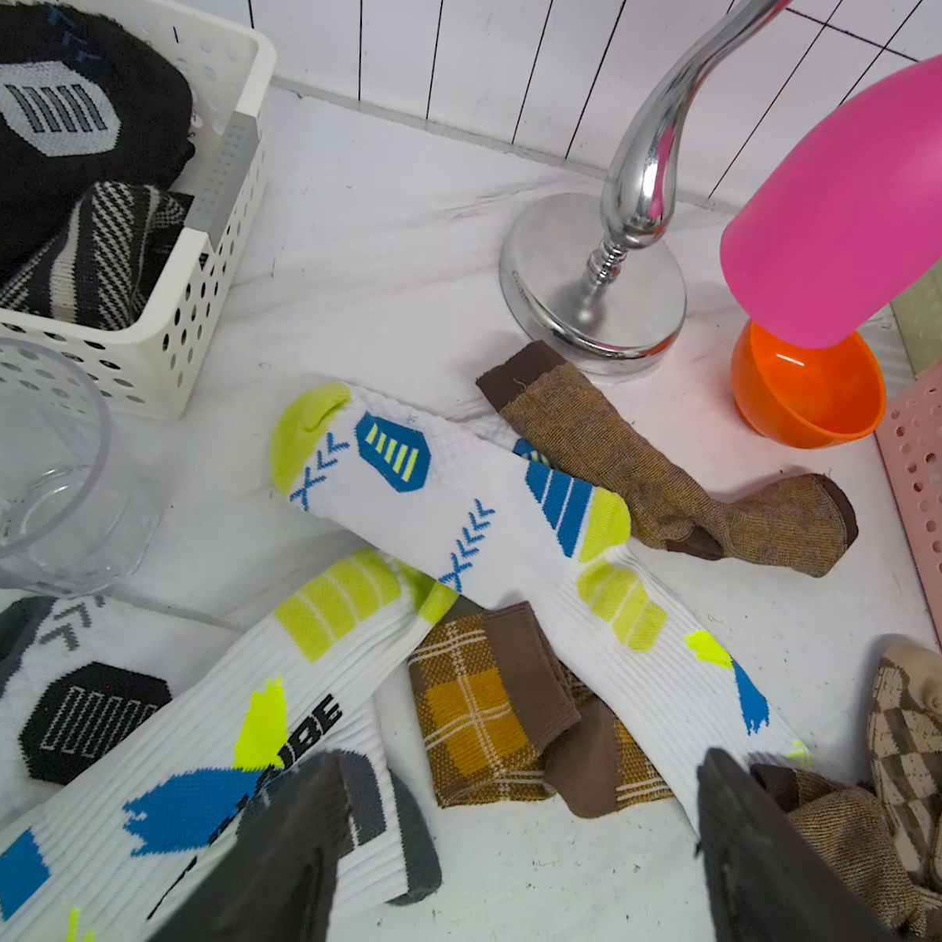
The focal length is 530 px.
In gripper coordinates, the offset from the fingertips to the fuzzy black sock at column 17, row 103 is 235 mm to the left, 122 mm up and 244 mm forward.
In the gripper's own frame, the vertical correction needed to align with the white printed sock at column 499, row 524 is 67 mm down.
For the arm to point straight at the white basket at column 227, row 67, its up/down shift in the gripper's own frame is 148 mm up.
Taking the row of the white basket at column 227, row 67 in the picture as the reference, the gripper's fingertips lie below it.
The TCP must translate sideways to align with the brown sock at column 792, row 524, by 188 mm to the right.
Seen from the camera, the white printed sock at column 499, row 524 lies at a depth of 290 mm.
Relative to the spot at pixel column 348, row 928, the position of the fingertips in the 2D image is higher.
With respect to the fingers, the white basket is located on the left.
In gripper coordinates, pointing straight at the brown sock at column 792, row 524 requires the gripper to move down.
